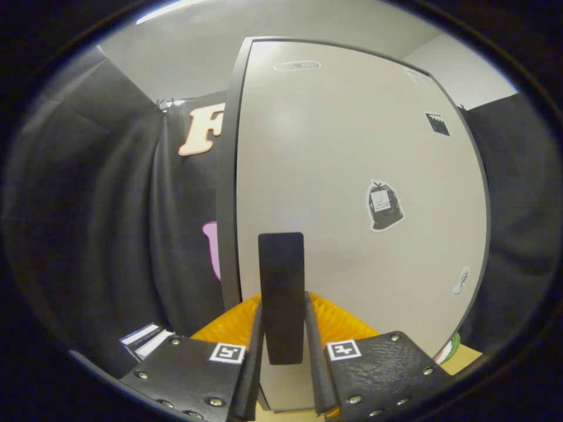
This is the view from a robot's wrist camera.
1. Range to the shoe cabinet door located at (352,176)?
[a] 3.0 inches [b] 5.9 inches
b
2. Range to the surface at (166,320)?
[a] 3.8 inches [b] 11.9 inches [c] 21.3 inches [d] 6.7 inches
c
3. Range to the surface at (229,119)?
[a] 4.1 inches [b] 14.0 inches [c] 6.1 inches [d] 9.3 inches
c
4. Range to the surface at (282,147)?
[a] 1.6 inches [b] 2.5 inches [c] 6.1 inches [d] 3.9 inches
c
5. Range to the surface at (266,148)?
[a] 6.1 inches [b] 2.8 inches
a
6. Range to the surface at (187,233)?
[a] 24.6 inches [b] 43.7 inches
a
